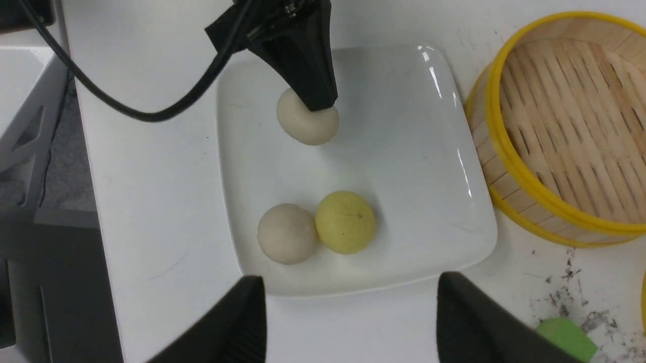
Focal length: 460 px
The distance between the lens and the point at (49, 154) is 51.3 centimeters.
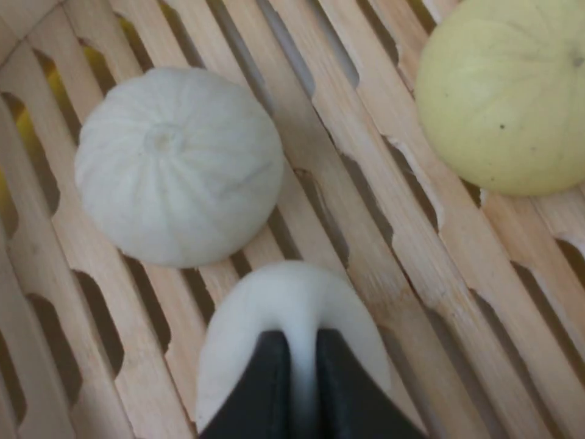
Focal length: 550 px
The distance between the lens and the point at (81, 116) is 17.4 centimeters.
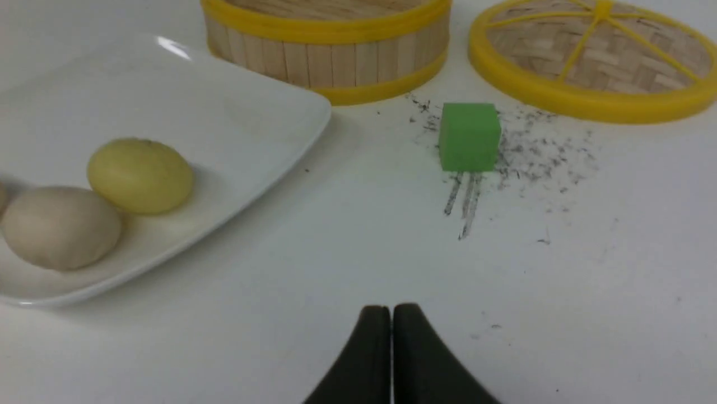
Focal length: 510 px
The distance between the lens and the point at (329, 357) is 23.6 centimeters.
